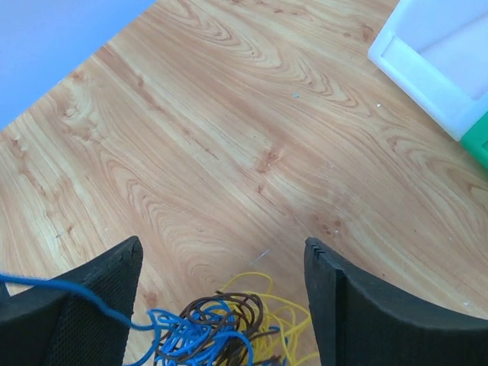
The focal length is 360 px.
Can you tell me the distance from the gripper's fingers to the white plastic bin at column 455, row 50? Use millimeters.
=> 337 mm.
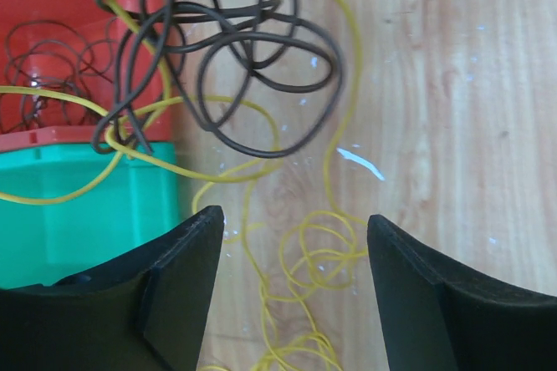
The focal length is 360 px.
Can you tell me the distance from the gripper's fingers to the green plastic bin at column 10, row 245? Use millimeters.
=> 282 mm.
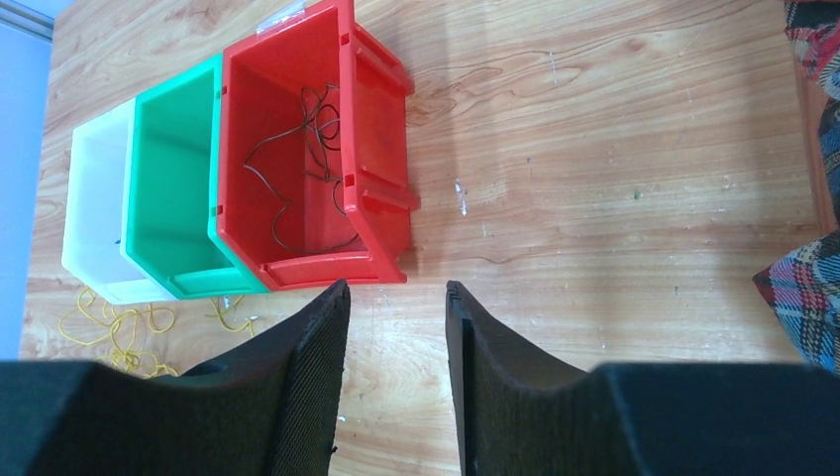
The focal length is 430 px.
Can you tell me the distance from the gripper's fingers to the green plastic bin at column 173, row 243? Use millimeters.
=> 313 mm.
